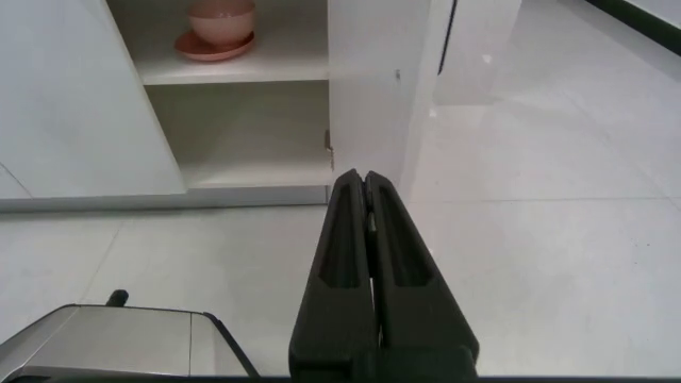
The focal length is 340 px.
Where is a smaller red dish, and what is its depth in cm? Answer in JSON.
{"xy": [193, 47], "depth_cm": 72.8}
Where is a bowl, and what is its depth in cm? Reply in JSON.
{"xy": [209, 19], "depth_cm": 67.2}
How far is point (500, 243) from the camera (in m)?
0.90
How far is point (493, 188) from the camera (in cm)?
103.2
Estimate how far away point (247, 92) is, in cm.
108.2
